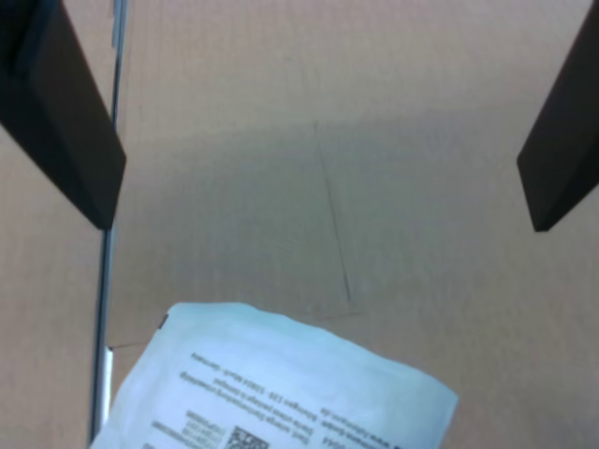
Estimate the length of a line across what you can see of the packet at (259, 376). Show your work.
True size: about 6.9 cm
Endpoints: (126, 376), (430, 376)
Apparent size = 430 - 126 = 304 px
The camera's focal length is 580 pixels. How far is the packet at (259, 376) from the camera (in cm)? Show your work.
Depth = focal length * true size / apparent size = 580 * 6.9 / 304 = 13.2 cm
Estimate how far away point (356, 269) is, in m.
0.181
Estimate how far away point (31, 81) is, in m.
0.078
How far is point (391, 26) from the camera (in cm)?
25.5
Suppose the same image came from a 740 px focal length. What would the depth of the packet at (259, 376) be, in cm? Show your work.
Depth = focal length * true size / apparent size = 740 * 6.9 / 304 = 16.8 cm
